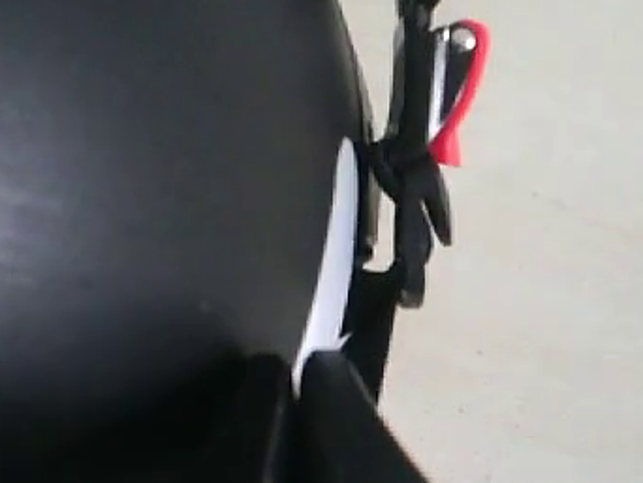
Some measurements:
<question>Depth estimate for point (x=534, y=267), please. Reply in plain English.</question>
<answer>46.8 centimetres from the camera.</answer>
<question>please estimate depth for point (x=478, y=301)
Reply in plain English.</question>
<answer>That's 46.6 centimetres.</answer>
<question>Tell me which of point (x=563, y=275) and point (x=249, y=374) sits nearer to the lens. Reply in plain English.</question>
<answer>Point (x=249, y=374) is closer to the camera.</answer>
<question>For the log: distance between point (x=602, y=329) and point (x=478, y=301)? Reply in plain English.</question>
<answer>5.9 centimetres</answer>
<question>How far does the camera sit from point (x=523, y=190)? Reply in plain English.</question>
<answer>Maybe 48.7 centimetres.</answer>
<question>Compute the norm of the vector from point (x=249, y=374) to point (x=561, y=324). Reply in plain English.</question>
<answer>Roughly 36.8 centimetres.</answer>
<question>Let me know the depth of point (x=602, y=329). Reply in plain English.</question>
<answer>It's 44.9 centimetres away.</answer>
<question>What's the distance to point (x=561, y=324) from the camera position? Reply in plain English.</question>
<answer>About 45.4 centimetres.</answer>
